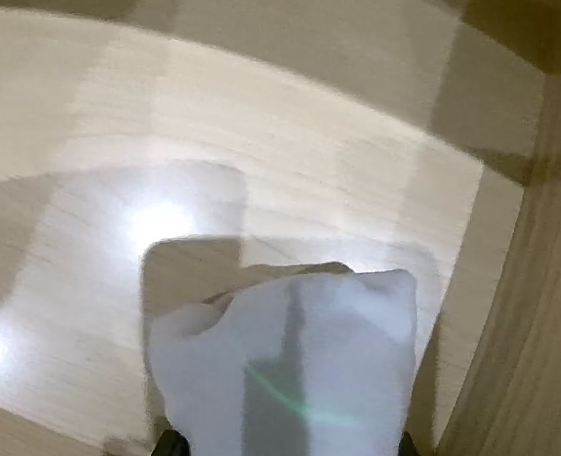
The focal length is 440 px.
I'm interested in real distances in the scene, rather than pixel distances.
* **the spot at pixel (485, 140) to the spot at pixel (353, 30) straight line:** 52 mm
* **the spot at pixel (477, 256) observed depth:** 122 mm
* **point-to-point distance the spot at pixel (477, 256)–the spot at pixel (175, 423):** 97 mm
* **dist the spot at pixel (254, 222) to the spot at pixel (214, 267):** 16 mm
* **depth to the spot at pixel (44, 154):** 109 mm
* **the spot at pixel (214, 267) camera distance:** 112 mm
* **lens-to-spot at pixel (175, 423) distance:** 98 mm
